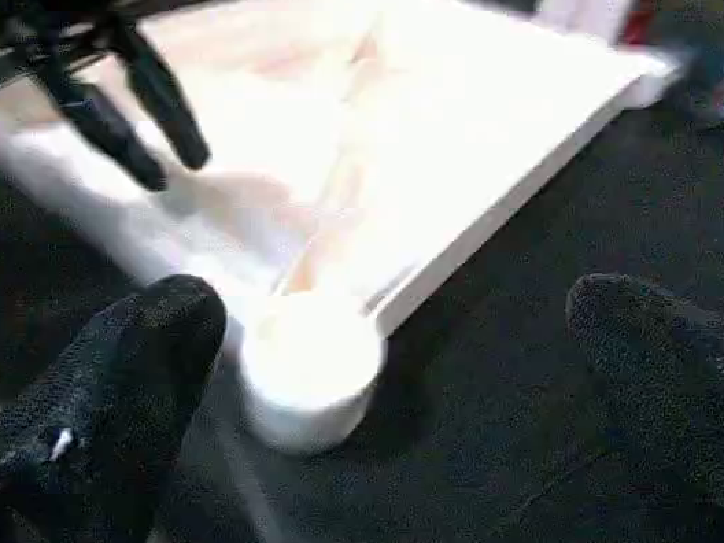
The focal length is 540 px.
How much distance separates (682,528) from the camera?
0.072 meters

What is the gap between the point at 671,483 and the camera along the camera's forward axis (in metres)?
0.075

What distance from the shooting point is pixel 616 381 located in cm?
8.6

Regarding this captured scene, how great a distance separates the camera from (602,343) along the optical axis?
0.089 meters

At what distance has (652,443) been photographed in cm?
7.8

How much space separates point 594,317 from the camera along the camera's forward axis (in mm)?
92

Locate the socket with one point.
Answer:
(314, 369)

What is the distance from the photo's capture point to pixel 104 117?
25.0 centimetres
